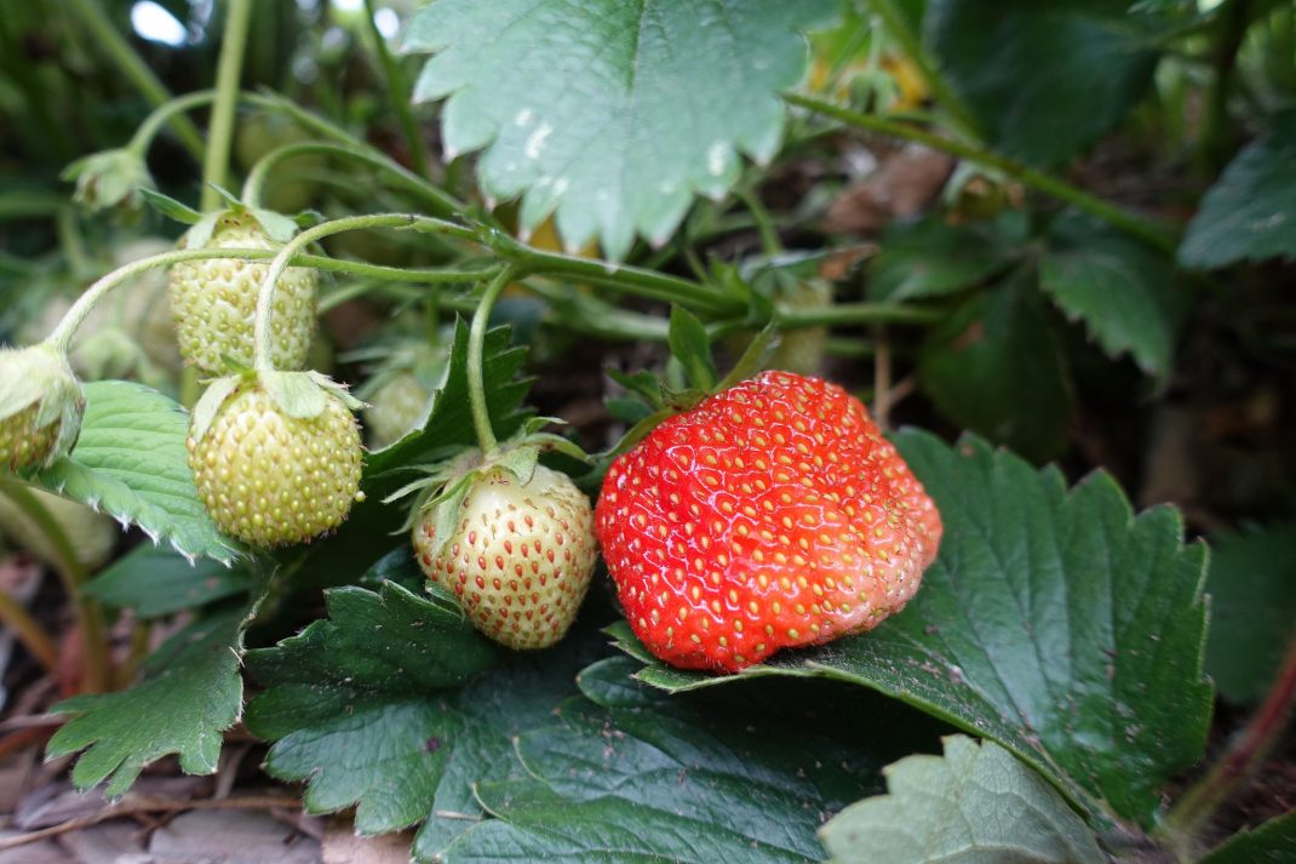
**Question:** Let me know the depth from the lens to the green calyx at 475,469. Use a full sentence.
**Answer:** The green calyx at 475,469 appears at a camera distance of 171 mm.

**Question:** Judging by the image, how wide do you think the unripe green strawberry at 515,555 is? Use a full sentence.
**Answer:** The estimated width of the unripe green strawberry at 515,555 is 21 mm.

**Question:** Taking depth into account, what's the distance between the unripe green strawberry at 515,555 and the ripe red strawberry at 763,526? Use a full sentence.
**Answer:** In the real scene, the unripe green strawberry at 515,555 and the ripe red strawberry at 763,526 are separated by 30 mm, point to point.

